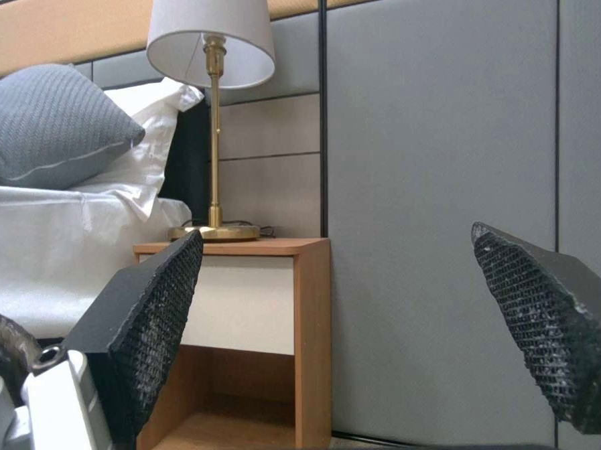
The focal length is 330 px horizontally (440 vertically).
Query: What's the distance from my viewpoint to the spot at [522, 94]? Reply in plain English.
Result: About 0.698 m.
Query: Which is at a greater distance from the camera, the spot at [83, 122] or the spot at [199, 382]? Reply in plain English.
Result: My answer is the spot at [199, 382].
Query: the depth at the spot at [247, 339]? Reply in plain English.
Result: 0.722 m.
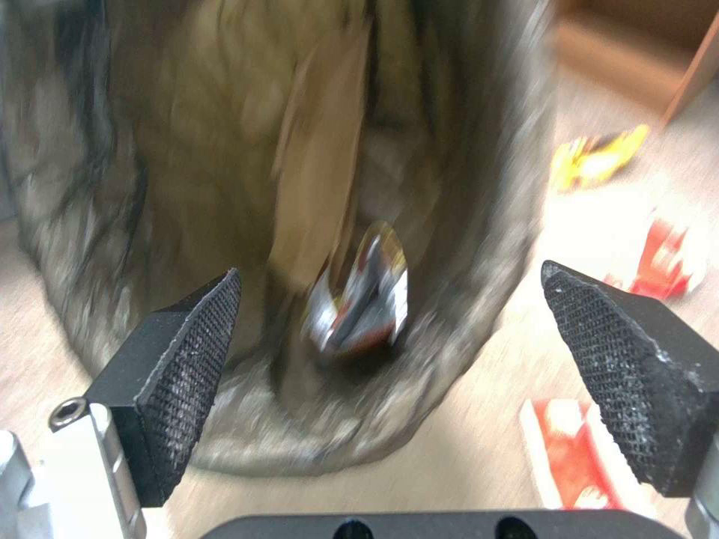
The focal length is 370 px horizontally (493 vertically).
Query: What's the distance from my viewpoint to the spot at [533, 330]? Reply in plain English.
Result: About 0.564 m.
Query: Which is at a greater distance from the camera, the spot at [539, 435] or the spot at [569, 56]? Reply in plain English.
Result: My answer is the spot at [569, 56].
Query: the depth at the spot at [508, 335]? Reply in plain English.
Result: 0.562 m.
